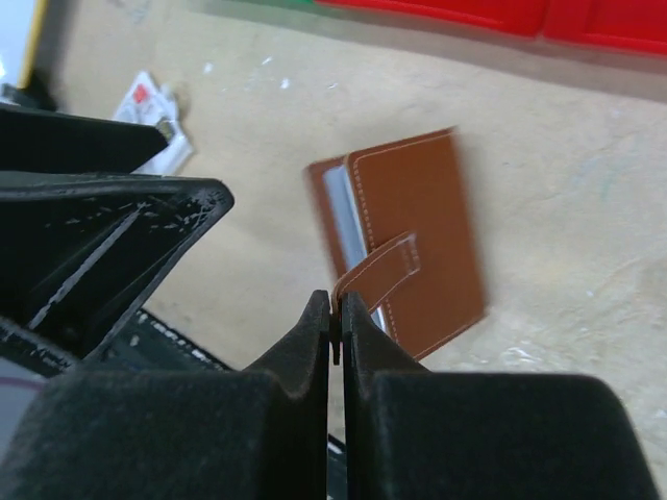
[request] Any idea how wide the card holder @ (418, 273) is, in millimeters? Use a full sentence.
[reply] Width-wise, the card holder @ (418, 273) comes in at 79mm.
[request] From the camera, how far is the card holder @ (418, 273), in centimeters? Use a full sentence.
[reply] The card holder @ (418, 273) appears at a camera distance of 21cm.
